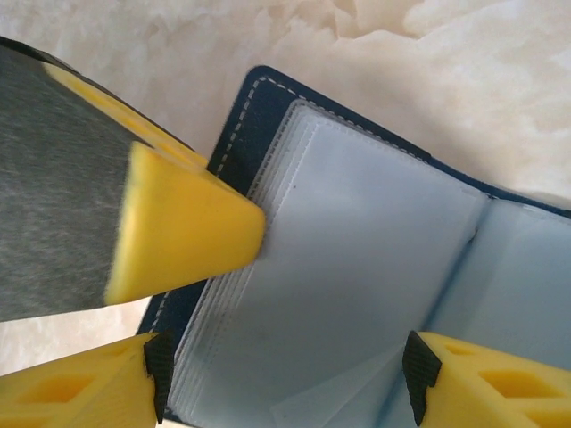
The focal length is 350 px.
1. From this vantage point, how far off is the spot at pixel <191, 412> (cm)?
10.1 centimeters.
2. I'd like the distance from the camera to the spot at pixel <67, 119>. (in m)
0.065 meters.
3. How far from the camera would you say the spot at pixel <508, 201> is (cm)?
10.6 centimeters.
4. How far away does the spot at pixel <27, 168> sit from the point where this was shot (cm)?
6.5 centimeters.
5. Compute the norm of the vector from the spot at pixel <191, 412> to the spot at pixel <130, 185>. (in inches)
2.8 inches.
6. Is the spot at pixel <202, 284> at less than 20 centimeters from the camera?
Yes.
